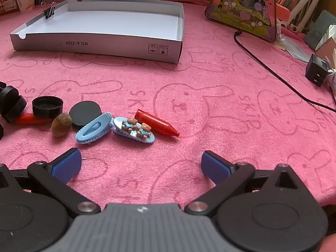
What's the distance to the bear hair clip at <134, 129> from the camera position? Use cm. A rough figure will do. Roughly 17 cm.
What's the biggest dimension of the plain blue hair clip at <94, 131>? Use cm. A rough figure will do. It's 4 cm long.
